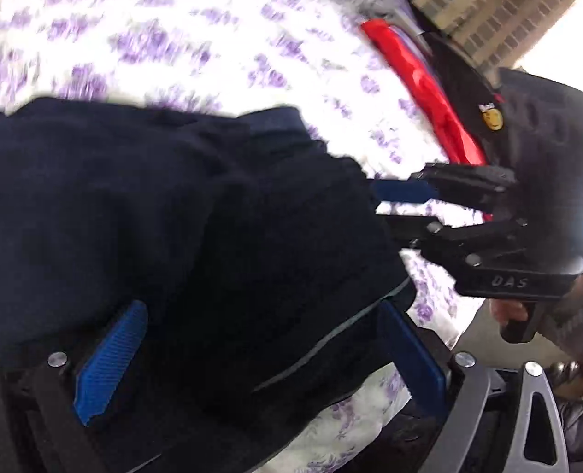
Prompt: Nearer to camera: point (x=57, y=311), or point (x=256, y=51)?
Response: point (x=57, y=311)

Prompt: What's the z-distance of point (x=444, y=356) from the camera? I need it in millimeters. Number only.
Response: 73

Prompt: Depth reading at point (x=289, y=21)? I need it in millimeters. Number only.
Response: 312

